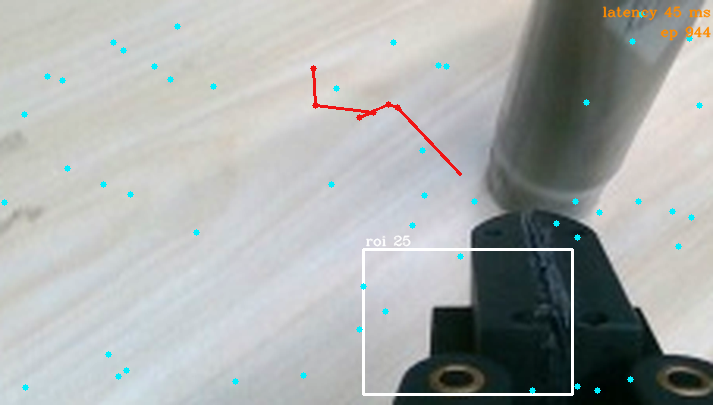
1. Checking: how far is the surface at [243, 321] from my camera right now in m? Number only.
0.195
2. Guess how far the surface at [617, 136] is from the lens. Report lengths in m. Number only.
0.178
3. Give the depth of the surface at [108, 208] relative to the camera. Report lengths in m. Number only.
0.213
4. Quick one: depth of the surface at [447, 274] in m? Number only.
0.202
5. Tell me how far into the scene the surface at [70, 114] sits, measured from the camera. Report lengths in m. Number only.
0.230
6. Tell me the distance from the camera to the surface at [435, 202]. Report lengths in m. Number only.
0.214
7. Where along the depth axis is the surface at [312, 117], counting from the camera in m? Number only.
0.230
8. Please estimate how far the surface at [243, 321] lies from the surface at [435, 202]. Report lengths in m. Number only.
0.067
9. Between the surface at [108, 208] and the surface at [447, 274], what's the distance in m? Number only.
0.101
